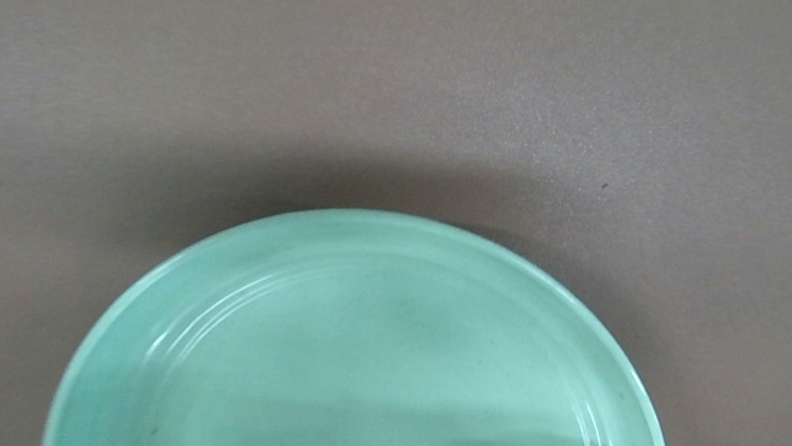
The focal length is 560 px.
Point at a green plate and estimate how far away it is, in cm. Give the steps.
Location: (305, 350)
Opposite edges: (48, 429), (633, 370)
Span in the image = √((633 - 48)² + (429 - 370)²) = 588 px
True span ≈ 17.7 cm
Depth = focal length · true span / span in the image = 560 · 17.7 / 588 = 16.9 cm
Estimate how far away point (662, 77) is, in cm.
17.1
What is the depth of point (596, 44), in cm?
16.9
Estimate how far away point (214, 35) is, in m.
0.169
